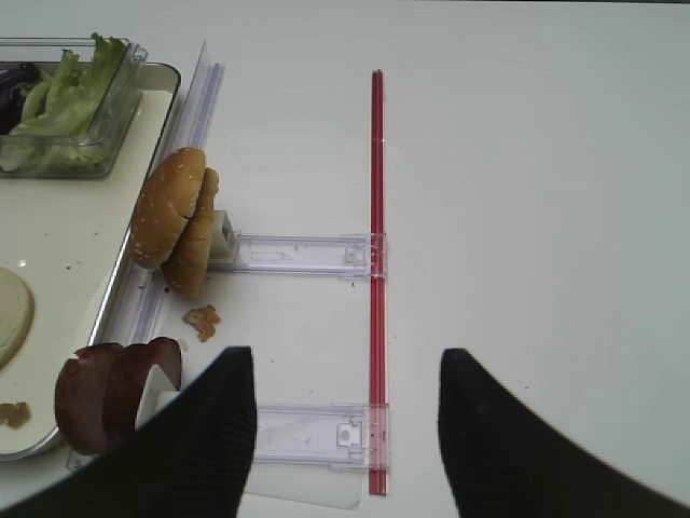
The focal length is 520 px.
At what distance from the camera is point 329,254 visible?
0.404m

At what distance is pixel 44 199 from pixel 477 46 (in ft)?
1.438

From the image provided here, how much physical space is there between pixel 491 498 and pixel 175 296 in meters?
0.334

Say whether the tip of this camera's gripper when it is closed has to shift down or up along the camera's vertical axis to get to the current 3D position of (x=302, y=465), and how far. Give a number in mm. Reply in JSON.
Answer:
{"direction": "down", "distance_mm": 100}

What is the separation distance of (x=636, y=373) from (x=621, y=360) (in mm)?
11

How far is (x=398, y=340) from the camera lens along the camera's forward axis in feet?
1.189

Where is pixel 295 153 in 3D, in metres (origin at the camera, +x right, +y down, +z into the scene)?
(-0.046, -0.079, 0.467)

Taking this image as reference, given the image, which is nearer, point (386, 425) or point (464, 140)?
point (386, 425)

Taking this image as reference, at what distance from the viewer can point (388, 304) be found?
1.242ft

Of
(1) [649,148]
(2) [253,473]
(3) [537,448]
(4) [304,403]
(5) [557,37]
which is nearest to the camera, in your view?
(3) [537,448]

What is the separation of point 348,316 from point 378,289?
0.031 m

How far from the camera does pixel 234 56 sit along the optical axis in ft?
1.799

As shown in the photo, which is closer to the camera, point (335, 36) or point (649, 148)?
point (649, 148)

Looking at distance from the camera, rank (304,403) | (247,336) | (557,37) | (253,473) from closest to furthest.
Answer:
1. (253,473)
2. (304,403)
3. (247,336)
4. (557,37)

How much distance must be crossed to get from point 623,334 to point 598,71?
294mm

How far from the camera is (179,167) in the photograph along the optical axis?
326 mm

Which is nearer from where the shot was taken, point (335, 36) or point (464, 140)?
point (464, 140)

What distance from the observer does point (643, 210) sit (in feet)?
1.404

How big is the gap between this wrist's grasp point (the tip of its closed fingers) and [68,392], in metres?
0.223

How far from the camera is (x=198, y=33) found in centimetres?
57.1

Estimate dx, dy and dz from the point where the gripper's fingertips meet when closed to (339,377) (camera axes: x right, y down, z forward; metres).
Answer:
(-0.006, 0.056, 0.228)

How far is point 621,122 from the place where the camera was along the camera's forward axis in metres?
0.488

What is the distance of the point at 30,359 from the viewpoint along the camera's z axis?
0.351m

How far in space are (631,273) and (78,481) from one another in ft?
1.335

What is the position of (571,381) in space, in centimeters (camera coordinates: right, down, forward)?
(14.6, 9.0, 34.6)

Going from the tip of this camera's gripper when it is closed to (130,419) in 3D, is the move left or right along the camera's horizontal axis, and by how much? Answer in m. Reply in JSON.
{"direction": "left", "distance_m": 0.116}

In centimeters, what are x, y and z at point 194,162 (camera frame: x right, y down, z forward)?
(-9.6, -5.0, 33.1)
